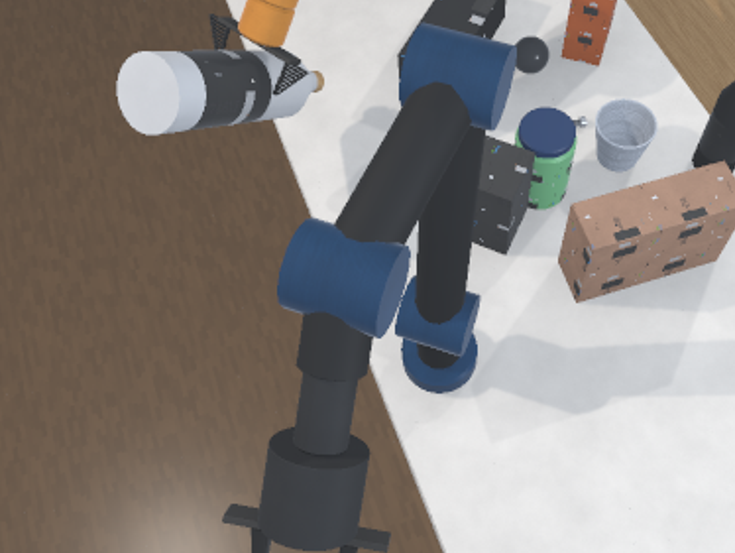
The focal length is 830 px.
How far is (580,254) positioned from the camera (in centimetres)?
97.9

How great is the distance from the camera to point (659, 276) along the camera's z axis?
105.9 cm

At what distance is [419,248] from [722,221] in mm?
401

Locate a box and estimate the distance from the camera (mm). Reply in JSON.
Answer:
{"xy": [502, 193], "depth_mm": 981}

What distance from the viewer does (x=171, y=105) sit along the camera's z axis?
2.867 feet

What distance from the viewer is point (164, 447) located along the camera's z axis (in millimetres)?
1917

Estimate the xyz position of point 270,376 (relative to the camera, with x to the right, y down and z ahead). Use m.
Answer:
(-0.221, 0.228, 1.966)

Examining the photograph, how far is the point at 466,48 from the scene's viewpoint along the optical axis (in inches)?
24.48

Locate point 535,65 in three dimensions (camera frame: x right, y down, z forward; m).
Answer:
(0.249, -0.313, 1.196)

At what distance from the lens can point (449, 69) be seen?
0.620 m

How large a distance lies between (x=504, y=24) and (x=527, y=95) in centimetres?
14.8

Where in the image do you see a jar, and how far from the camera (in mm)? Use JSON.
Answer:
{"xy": [549, 154], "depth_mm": 1007}

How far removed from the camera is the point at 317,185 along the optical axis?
117.6 centimetres

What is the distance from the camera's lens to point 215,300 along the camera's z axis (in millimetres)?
2067

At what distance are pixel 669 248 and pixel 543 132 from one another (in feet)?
0.692

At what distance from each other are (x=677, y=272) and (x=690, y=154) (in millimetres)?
196
